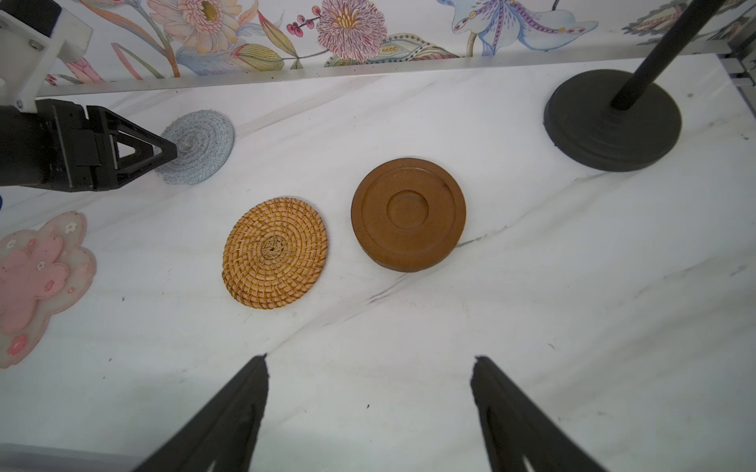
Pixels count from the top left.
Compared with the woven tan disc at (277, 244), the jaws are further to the right in the image.
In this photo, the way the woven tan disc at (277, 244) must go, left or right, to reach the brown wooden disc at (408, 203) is right.
